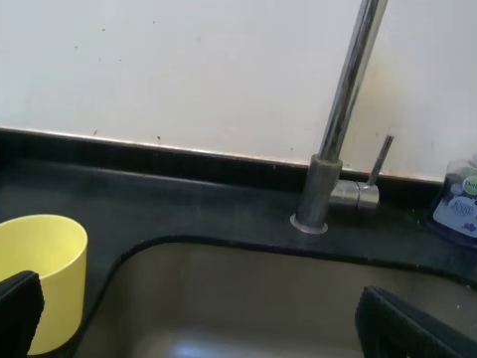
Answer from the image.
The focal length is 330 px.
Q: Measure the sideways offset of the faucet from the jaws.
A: 0.158 m right
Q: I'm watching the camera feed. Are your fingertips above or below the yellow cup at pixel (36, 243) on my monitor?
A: Below
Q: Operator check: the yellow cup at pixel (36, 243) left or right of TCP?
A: Left
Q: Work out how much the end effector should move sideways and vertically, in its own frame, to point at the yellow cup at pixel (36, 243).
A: 0.139 m left; 0.097 m down
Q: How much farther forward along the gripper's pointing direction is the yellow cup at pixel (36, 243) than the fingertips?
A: Approx. 0.142 m
